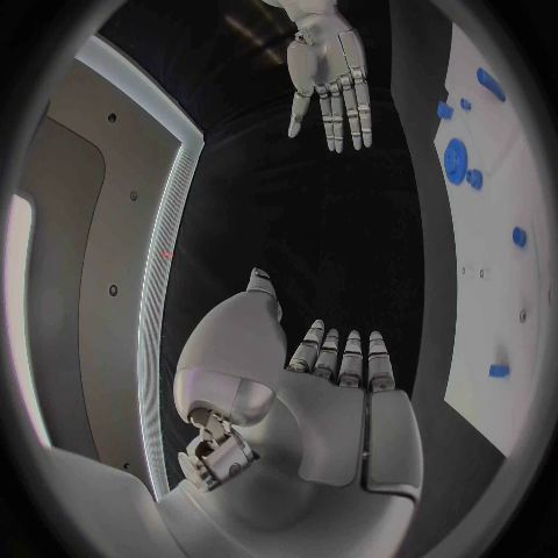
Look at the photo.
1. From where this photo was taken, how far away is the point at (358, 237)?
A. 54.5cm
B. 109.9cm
A. 54.5cm
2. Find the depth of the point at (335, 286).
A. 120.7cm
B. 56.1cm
B. 56.1cm
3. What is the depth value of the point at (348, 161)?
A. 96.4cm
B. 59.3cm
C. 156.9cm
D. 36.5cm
B. 59.3cm
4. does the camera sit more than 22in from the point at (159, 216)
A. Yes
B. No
A. Yes
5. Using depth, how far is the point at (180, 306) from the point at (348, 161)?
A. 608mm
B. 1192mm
B. 1192mm
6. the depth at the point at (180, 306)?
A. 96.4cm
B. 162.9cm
A. 96.4cm
